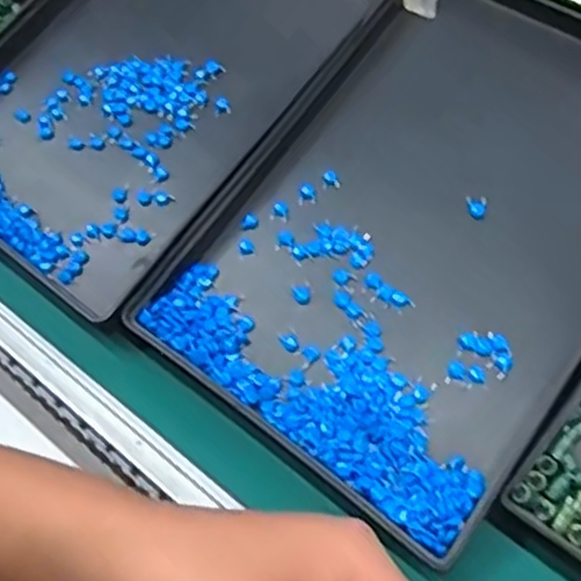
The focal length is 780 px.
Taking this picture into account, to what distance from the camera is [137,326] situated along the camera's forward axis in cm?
39.8

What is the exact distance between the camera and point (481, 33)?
477mm

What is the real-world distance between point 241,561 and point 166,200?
23.0 cm

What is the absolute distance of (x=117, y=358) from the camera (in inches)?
16.17

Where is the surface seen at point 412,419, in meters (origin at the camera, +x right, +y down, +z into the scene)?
(0.057, 0.060, 0.377)

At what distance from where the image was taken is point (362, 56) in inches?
17.76

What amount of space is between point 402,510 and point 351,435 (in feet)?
0.132

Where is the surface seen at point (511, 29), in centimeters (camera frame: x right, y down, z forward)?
(13.9, -16.4, 47.8)

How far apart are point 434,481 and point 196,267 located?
0.527 ft

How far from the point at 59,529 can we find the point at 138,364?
14.7cm

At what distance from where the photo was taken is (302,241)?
1.368ft

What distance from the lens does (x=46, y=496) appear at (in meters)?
0.276

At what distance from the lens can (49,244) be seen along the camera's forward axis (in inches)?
17.16

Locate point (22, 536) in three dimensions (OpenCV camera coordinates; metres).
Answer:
(-0.092, 0.083, 0.273)

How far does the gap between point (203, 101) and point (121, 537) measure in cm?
27.3

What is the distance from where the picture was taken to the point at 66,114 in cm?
46.9

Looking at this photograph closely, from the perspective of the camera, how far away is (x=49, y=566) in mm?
275

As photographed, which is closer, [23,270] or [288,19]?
[23,270]

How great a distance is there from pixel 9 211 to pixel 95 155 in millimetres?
59
